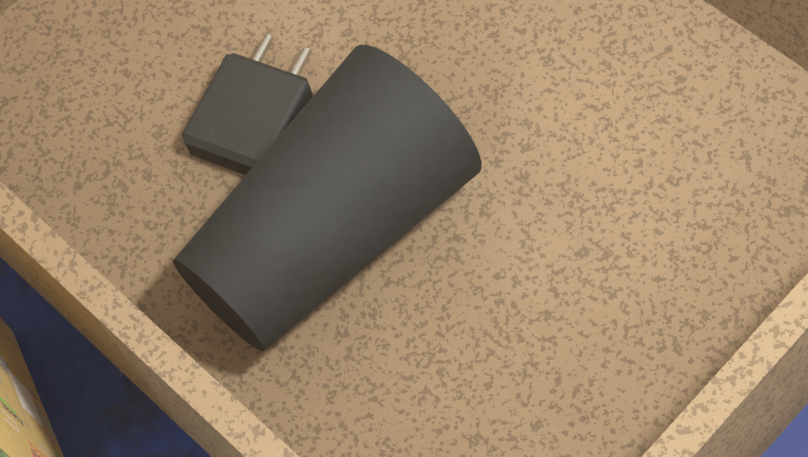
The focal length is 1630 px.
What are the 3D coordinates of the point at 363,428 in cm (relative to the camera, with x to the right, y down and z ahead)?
(-1.6, 8.0, 64.7)

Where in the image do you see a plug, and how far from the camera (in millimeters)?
[246,109], 695 millimeters

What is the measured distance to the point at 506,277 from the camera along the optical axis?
66.7cm

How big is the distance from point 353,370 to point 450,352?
4.0 centimetres

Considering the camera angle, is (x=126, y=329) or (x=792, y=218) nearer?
(x=126, y=329)

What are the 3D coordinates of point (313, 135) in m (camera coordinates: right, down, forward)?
(-0.035, -0.036, 0.630)

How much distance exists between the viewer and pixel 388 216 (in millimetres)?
632

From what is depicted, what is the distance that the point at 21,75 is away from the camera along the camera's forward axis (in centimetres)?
73.6

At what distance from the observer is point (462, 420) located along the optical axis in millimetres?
644

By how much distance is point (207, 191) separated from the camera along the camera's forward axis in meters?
0.70

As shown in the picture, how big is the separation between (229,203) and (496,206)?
0.12 meters

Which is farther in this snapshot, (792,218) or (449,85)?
(449,85)

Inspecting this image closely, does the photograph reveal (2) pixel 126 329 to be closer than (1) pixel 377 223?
Yes

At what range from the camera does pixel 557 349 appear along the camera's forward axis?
2.138ft

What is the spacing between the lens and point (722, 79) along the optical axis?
0.69 m

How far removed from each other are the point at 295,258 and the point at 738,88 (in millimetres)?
210

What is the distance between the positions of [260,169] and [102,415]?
124 millimetres

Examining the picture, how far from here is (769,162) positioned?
676 millimetres
